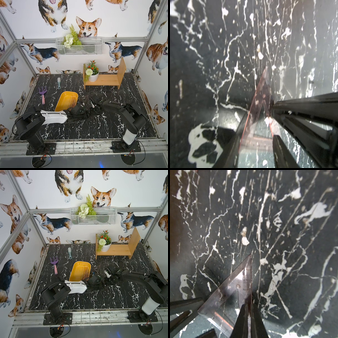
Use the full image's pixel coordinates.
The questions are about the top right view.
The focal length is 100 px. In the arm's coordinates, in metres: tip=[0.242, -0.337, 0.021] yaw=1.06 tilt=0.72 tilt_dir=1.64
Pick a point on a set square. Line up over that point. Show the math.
Set square: pixel (259, 96)
Going straight down, the gripper lands at: (249, 134)
Offset right in the picture ≈ 0.013 m
Offset up in the picture ≈ 0.037 m
Picture right, in the arm's axes = (cos(yaw), sin(yaw)) = (cos(1.06), sin(1.06)) = (0.489, 0.872)
Picture up, in the arm's axes = (-sin(yaw), cos(yaw)) = (-0.872, 0.489)
Move = offset right × picture right + offset up × picture up = 0.013 × (0.489, 0.872) + 0.037 × (-0.872, 0.489) = (-0.026, 0.029) m
Target = tip + move = (0.242, -0.337) + (-0.026, 0.029) = (0.216, -0.308) m
Distance to move = √((-0.026)² + 0.029²) = 0.039 m
Already lined up (within 0.02 m)? 0.039 ≥ 0.02, so no
